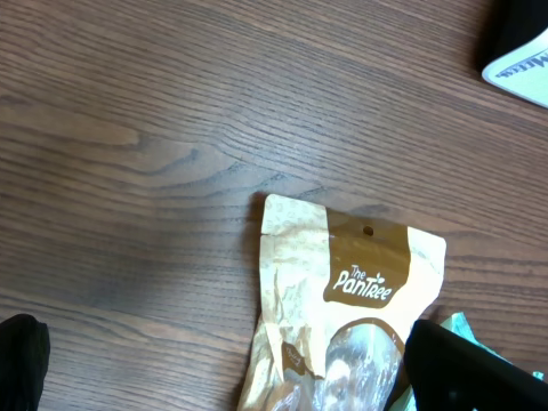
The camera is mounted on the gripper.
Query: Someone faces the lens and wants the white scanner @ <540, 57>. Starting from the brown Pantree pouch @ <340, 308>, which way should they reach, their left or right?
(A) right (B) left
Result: (B) left
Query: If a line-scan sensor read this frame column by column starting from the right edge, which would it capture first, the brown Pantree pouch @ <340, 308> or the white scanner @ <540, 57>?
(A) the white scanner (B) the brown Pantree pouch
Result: (A) the white scanner
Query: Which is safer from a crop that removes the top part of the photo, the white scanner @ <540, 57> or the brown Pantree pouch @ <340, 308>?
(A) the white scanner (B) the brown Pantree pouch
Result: (B) the brown Pantree pouch
